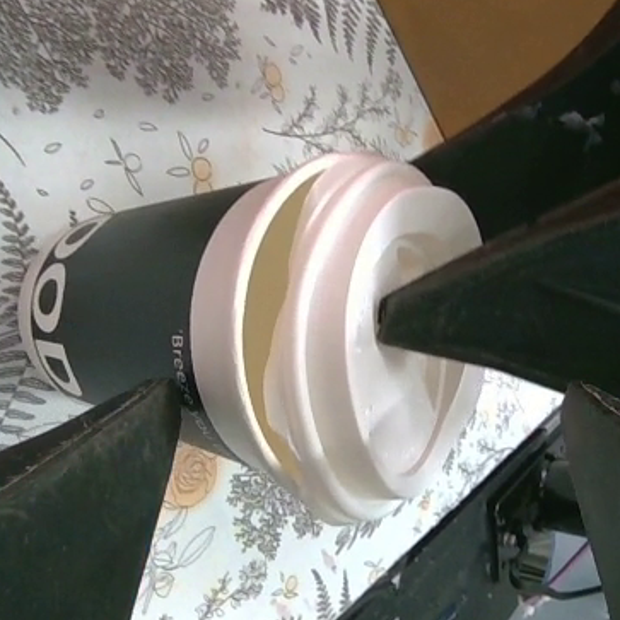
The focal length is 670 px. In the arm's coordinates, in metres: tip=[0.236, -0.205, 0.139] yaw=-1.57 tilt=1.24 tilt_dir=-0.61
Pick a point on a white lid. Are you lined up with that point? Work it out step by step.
White lid: pixel (369, 415)
Spot straight below the gripper: (371, 396)
Gap right in the image ≈ -0.001 m
Gap up in the image ≈ -0.004 m
Image right, in the arm's axes = (cos(yaw), sin(yaw)) = (cos(-1.57), sin(-1.57)) = (0.001, -1.000)
Image up, in the arm's axes = (-sin(yaw), cos(yaw)) = (1.000, 0.001)
Move = gap right × image right + gap up × image up = -0.001 × (0.001, -1.000) + (-0.004) × (1.000, 0.001) = (-0.004, 0.001) m
New position = tip + move = (0.236, -0.205) + (-0.004, 0.001) = (0.232, -0.204) m
Length of the move = √((-0.004)² + 0.001²) = 0.004 m
Lined up (within 0.02 m)? 0.004 < 0.02, so yes
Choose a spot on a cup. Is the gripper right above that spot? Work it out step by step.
Cup: pixel (241, 292)
Spot straight below the gripper: (371, 396)
Gap right in the image ≈ -0.027 m
Gap up in the image ≈ 0.022 m
Image right, in the arm's axes = (cos(yaw), sin(yaw)) = (cos(-1.57), sin(-1.57)) = (0.001, -1.000)
Image up, in the arm's axes = (-sin(yaw), cos(yaw)) = (1.000, 0.001)
Move = gap right × image right + gap up × image up = -0.027 × (0.001, -1.000) + 0.022 × (1.000, 0.001) = (0.022, 0.027) m
New position = tip + move = (0.236, -0.205) + (0.022, 0.027) = (0.258, -0.178) m
Length of the move = √(0.022² + 0.027²) = 0.035 m
Lined up (within 0.02 m)? 0.035 ≥ 0.02, so no
